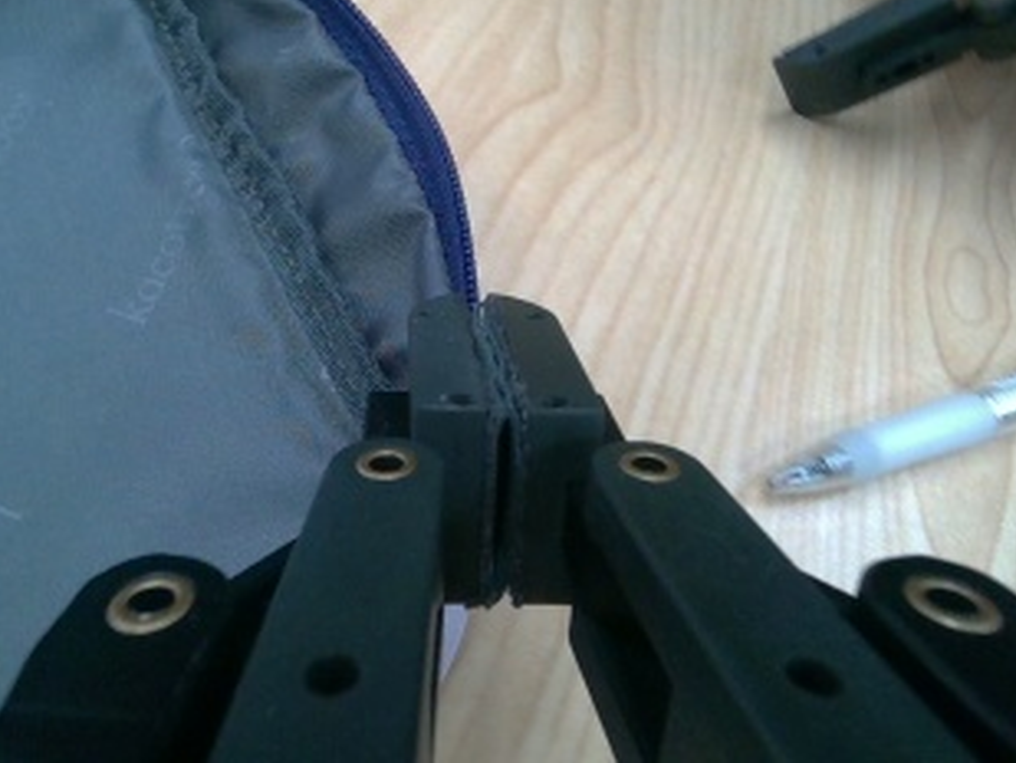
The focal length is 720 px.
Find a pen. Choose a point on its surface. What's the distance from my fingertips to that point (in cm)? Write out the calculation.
Where the fingertips would meet: pixel (494, 381), depth ≈ 11.2 cm
Pen: pixel (955, 422), depth ≈ 15.3 cm
Ahead = object depth - fingertip depth = 15.3 - 11.2 = 4.1 cm
Right of the fingertips ≈ 10.3 cm
Down from the fingertips ≈ 1.0 cm
Distance = √(ahead² + right² + down²) = √(4.1² + 10.3² + 1.0²) = 11.1 cm
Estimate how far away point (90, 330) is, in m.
0.149
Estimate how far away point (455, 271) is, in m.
0.148
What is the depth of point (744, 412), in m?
0.159
